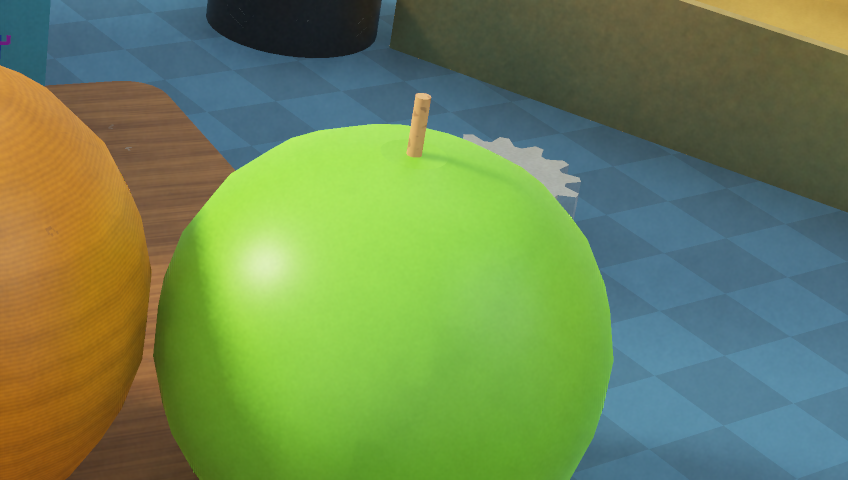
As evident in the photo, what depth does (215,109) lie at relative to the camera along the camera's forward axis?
506 mm

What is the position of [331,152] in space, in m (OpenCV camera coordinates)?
(-0.015, -0.014, 0.327)

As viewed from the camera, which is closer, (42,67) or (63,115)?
(63,115)

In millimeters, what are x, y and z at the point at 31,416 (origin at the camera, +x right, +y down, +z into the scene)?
(-58, 26, 303)

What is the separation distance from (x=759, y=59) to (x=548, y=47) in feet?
0.192

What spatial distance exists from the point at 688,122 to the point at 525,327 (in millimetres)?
220

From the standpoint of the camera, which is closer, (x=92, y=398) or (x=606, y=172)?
(x=92, y=398)

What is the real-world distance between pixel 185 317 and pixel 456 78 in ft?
0.778

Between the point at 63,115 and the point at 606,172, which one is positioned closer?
the point at 63,115

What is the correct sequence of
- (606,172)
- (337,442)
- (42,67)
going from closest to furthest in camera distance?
(337,442) → (42,67) → (606,172)

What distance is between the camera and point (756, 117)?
51.1 centimetres

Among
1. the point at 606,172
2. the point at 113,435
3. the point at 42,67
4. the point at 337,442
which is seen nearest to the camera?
the point at 337,442

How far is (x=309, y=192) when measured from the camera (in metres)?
0.318

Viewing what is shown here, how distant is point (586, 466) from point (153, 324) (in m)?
0.091

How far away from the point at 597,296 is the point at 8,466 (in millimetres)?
97

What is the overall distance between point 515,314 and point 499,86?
24.0cm

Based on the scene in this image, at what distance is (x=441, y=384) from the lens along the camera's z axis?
306 millimetres

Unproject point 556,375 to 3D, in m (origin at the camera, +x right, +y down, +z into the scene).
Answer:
(0.021, 0.021, 0.317)

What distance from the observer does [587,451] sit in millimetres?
391

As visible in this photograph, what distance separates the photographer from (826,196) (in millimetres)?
509

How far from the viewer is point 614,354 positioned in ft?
1.397

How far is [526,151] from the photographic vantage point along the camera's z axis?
1.557 feet

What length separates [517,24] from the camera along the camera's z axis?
53.7 centimetres
